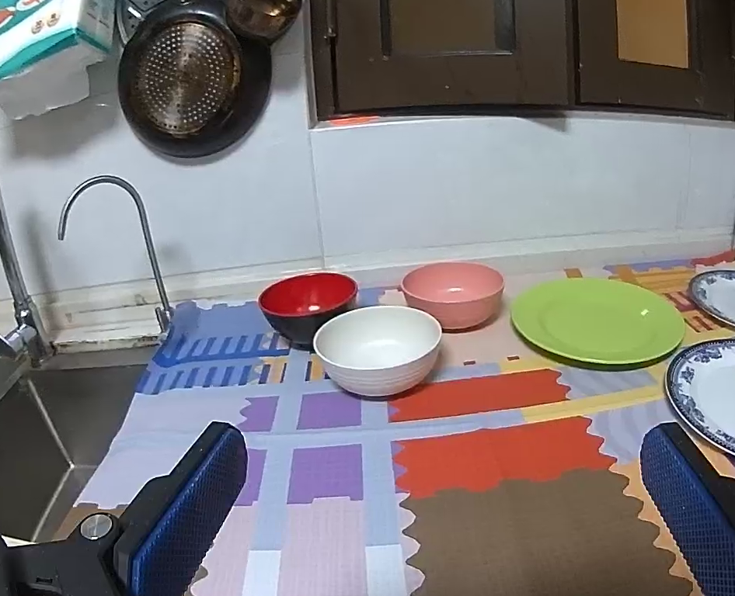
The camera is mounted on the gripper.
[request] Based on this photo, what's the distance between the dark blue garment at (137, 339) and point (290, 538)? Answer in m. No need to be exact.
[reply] I don't see any dark blue garment in this image.
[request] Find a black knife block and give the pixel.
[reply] I can't see the black knife block here.
